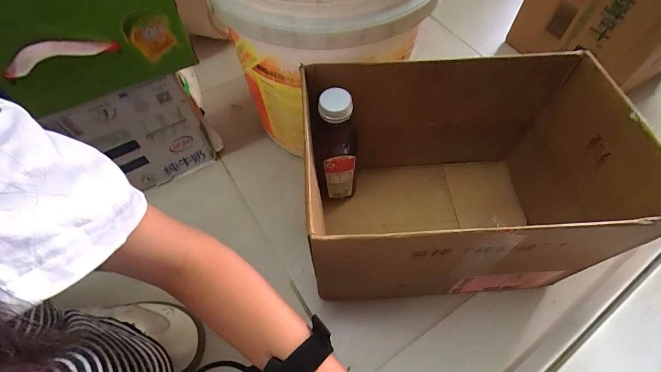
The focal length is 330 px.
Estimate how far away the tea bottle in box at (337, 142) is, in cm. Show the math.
Endpoints: (329, 87), (340, 198)
True size ≈ 15.9 cm
Size in the image = sqrt((340 - 329)^2 + (198 - 87)^2) = 112 px
Distance = focal length * true size / size in the image = 330 * 15.9 / 112 = 46.8 cm
